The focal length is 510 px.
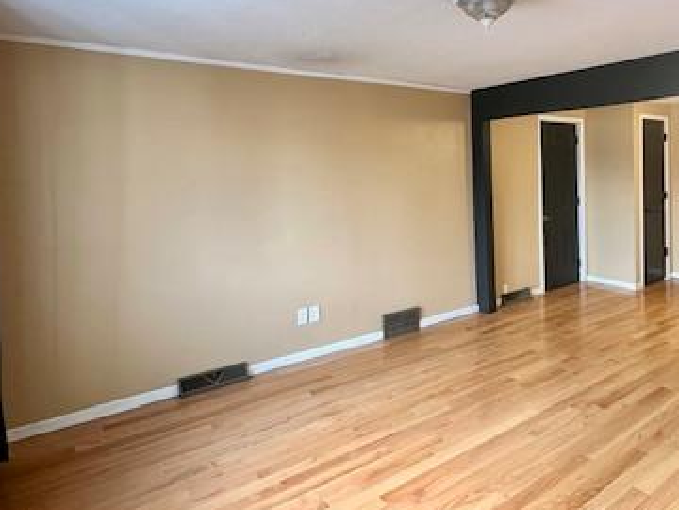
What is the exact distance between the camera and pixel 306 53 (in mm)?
3153

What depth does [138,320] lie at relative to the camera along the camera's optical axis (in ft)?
11.2

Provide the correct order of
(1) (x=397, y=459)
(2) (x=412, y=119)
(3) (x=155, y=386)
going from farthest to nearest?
(2) (x=412, y=119) → (3) (x=155, y=386) → (1) (x=397, y=459)

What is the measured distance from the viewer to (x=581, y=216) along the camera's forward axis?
584cm

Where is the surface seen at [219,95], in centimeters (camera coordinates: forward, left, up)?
(344, 79, 110)

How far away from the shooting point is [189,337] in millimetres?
3594

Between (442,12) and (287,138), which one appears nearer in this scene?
(442,12)

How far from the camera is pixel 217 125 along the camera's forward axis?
11.4 feet

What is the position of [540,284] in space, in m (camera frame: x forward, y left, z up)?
(5.56, -2.23, -0.29)

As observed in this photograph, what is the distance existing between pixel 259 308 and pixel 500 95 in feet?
8.89

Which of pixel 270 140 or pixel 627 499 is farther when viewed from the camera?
pixel 270 140

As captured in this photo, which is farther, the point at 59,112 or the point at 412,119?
the point at 412,119

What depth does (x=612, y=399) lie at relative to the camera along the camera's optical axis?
3113 millimetres

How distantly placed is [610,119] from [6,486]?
232 inches

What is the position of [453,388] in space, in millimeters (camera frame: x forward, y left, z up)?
(3432, -757, -826)

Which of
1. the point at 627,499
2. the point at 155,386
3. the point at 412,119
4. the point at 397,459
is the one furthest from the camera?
the point at 412,119

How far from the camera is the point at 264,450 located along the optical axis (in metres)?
2.91

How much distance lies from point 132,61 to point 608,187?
16.4ft

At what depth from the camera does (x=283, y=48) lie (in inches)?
119

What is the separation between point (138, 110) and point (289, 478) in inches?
88.6

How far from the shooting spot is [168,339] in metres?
3.53

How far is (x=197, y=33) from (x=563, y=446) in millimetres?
2884

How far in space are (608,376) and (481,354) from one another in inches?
35.3
